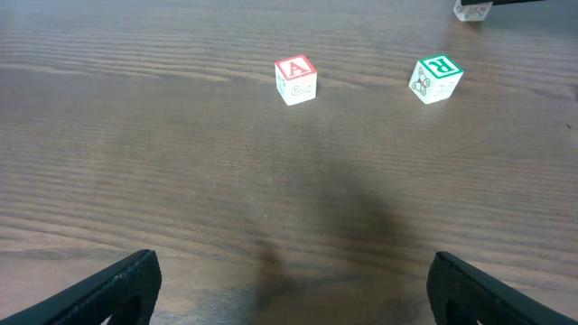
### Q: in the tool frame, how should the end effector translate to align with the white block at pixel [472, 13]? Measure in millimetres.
About 220 mm right and 80 mm up.

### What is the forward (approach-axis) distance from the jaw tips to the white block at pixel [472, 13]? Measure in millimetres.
About 325 mm along the axis.

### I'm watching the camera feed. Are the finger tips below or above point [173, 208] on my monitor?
In the image, the finger tips are below point [173, 208].

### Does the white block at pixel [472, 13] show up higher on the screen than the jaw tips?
Yes.

